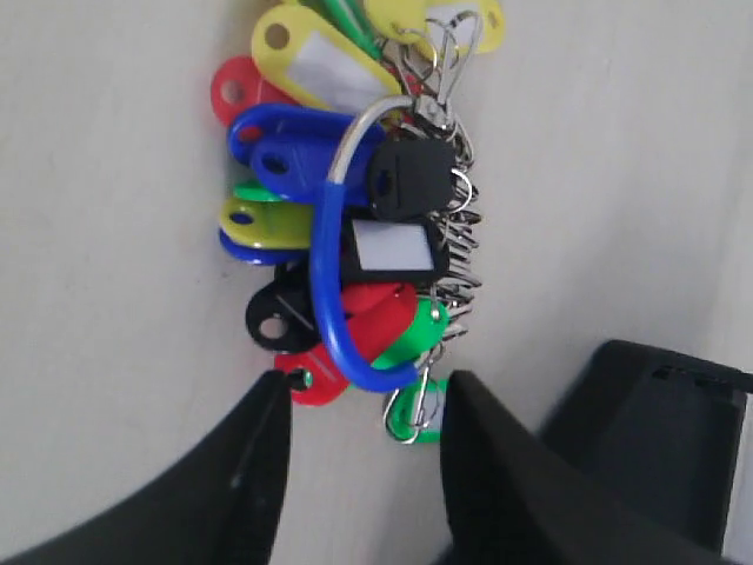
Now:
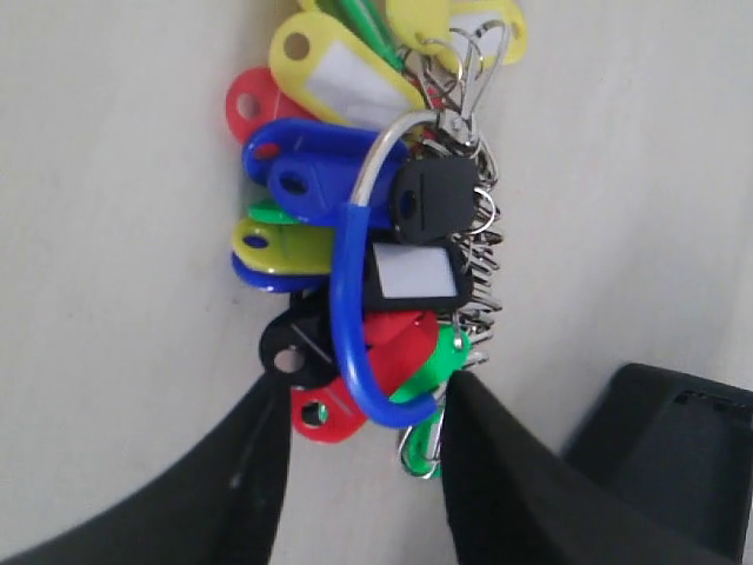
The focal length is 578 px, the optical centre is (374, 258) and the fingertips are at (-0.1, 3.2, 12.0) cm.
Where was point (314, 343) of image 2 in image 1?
[298, 312]
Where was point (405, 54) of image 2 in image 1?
[383, 43]
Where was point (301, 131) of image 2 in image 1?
[282, 115]
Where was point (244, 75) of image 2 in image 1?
[227, 64]
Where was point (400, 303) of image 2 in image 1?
[378, 275]
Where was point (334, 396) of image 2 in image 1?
[317, 360]
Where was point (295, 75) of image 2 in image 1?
[276, 63]
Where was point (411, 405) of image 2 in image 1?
[392, 372]
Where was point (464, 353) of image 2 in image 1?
[442, 324]
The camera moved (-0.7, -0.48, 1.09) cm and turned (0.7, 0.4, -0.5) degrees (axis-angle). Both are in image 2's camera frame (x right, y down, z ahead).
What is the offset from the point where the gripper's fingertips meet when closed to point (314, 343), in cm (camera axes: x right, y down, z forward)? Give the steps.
Same point in image 1: (298, 312)
Lens distortion: small
Corrected for the turn = (298, 312) rotated by (-0.7, -0.4, 0.5) degrees = (293, 319)
Disparity in y = 319 - 343 = -24 px
Pixels from centre = 319 - 258 = 61 px
Depth = (focal length * move down - pixels from centre * move ahead) / disparity = (578 * (-0.48) - 61 * 1.09) / (-24) = (-277.44 - 66.49) / (-24) = -343.93 / (-24) = 14.3 cm
Right of the camera = (x - centre x) * depth / focal length = (314 - 374) * 14.3 / 578 = -1.5 cm
Down from the camera = (y - centre y) * depth / focal length = (343 - 258) * 14.3 / 578 = 2.1 cm
From the fingertips = (right, down, depth) - fingertips = (-1.5, 2.1, 14.3) - (-0.1, 3.2, 12.0) = (-1.4, -1.1, 2.3) cm
Between the fingers? no
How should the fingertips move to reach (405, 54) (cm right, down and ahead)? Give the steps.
Same point in image 1: (383, 43)
Lens distortion: small
Corrected for the turn = (383, 43) rotated by (-0.7, -0.4, 0.5) degrees = (381, 51)
Disparity in x = 381 - 405 = -24 px
Pixels from centre = 381 - 374 = 7 px
Depth = (focal length * move right - pixels from centre * move ahead) / disparity = (578 * (-0.7) - 7 * 1.09) / (-24) = (-404.6 - 7.63) / (-24) = -412.23 / (-24) = 17.2 cm
Right of the camera = (x - centre x) * depth / focal length = (405 - 374) * 17.2 / 578 = 0.9 cm
Down from the camera = (y - centre y) * depth / focal length = (54 - 258) * 17.2 / 578 = -6.1 cm
From the fingertips = (right, down, depth) - fingertips = (0.9, -6.1, 17.2) - (-0.1, 3.2, 12.0) = (1.0, -9.3, 5.2) cm
Between the fingers? no
